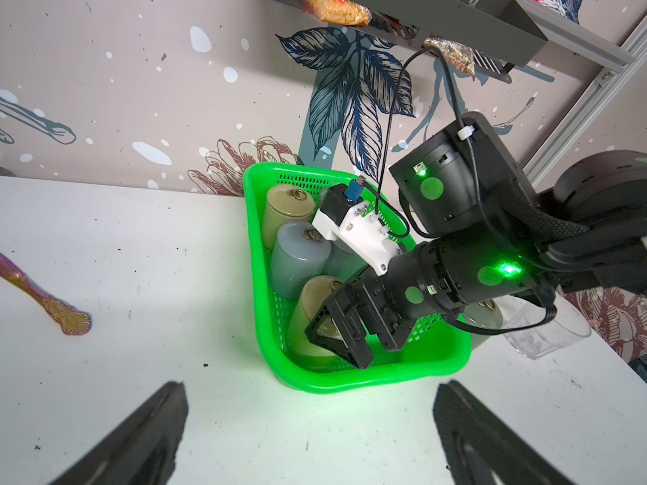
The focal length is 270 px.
please estimate depth for the spot at [165, 134]
Give it in m. A rough figure will do. Reply in plain English.

It's about 0.48 metres away.

I'd like the distance from the camera to the spot at [285, 323]. Give it in m. A rough figure will do. Reply in plain English.

Approximately 0.38 metres.

i need the depth for the spot at [133, 144]
Give it in m. A rough figure will do. Reply in plain English.

That's 0.47 metres.

Need depth of the spot at [77, 209] from the camera. Give it in m. A rough figure will do. Reply in plain English.

Depth: 0.41 metres.

Which one is less deep in the scene, the spot at [114, 365] or the spot at [54, 435]? Reply in plain English.

The spot at [54, 435] is the nearer one.

What's the distance from my viewpoint to the spot at [428, 167]? Give it in m. A rough figure will do. Reply in plain English.

The depth is 0.19 metres.

Any idea how far the spot at [114, 365] is from the spot at [54, 435]? Give it in m. A rough figure will do. Reply in plain English.

It's about 0.07 metres.

